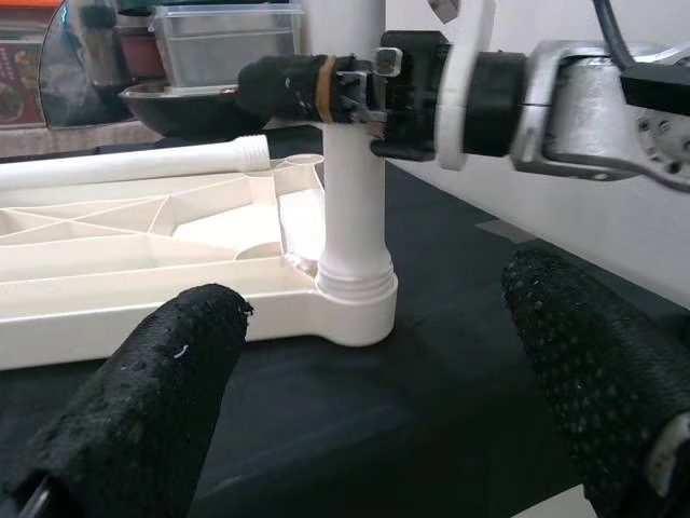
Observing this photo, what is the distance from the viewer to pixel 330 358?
26.6 cm

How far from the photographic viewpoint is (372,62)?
0.659 feet

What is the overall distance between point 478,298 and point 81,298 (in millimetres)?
277

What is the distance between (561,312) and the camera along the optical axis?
78 millimetres

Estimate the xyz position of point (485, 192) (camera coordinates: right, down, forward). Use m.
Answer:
(0.157, -0.074, 0.507)

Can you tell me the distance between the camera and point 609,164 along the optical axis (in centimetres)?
17.0

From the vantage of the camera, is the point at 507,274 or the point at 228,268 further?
the point at 228,268

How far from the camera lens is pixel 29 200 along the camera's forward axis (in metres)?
0.485

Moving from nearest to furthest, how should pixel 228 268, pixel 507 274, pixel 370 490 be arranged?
pixel 507 274
pixel 370 490
pixel 228 268

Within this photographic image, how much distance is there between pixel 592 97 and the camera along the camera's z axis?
0.169 metres

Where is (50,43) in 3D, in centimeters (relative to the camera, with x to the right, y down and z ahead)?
(-66.8, -47.3, 96.4)

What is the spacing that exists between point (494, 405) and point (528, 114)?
159 mm

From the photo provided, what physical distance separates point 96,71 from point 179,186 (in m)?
0.742

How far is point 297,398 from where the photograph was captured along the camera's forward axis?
238 millimetres

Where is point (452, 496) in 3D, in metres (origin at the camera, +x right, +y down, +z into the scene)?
(0.060, 0.140, 0.253)

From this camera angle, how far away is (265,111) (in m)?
0.216

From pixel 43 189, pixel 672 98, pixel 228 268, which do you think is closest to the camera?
pixel 672 98

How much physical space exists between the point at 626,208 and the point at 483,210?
15.2cm

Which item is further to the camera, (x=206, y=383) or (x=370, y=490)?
(x=370, y=490)

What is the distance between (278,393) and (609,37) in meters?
0.224

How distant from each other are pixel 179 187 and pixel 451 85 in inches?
16.07

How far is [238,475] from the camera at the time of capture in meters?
0.201

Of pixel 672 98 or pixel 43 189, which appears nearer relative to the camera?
pixel 672 98
